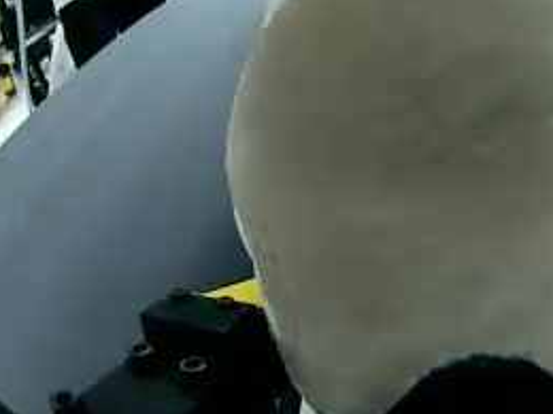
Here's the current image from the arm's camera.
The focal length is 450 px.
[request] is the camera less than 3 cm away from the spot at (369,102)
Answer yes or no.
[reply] no
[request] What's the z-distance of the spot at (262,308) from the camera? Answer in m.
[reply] Approximately 0.098 m.
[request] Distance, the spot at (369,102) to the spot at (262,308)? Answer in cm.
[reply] Approximately 6.0 cm.
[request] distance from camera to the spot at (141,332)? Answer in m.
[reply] The camera is 0.173 m from the spot at (141,332).
